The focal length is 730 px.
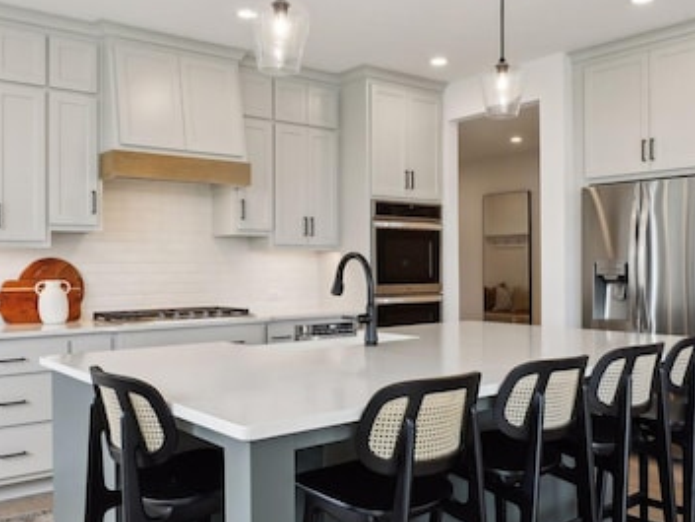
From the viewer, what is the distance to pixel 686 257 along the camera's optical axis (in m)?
4.30

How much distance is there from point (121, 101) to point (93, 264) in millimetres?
1035

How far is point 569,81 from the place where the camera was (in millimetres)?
5004

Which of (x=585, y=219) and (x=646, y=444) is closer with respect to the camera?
(x=646, y=444)

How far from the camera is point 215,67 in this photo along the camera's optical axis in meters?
4.76

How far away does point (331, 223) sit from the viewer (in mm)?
5512

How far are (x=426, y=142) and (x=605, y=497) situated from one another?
3.40 metres

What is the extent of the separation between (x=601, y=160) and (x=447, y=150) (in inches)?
53.7

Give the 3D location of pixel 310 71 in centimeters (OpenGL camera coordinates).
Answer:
(-28, 138, -538)

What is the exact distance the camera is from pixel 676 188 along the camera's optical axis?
172 inches

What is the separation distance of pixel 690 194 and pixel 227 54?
2987 millimetres

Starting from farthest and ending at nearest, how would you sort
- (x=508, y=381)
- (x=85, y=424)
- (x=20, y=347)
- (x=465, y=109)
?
(x=465, y=109)
(x=20, y=347)
(x=85, y=424)
(x=508, y=381)

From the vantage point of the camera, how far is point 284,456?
64.0 inches

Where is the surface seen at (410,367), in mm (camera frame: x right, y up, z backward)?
(199, -337, -2313)

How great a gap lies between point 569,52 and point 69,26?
10.4 ft

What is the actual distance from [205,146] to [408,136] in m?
1.68

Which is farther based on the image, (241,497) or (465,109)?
(465,109)

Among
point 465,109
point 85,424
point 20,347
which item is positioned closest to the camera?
point 85,424

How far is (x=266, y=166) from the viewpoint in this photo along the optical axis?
5166 mm

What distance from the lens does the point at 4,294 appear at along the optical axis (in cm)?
420

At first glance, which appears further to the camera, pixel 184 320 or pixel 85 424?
pixel 184 320

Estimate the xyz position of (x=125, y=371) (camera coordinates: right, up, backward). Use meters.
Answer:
(-0.68, -0.34, -2.21)

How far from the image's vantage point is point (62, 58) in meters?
4.21
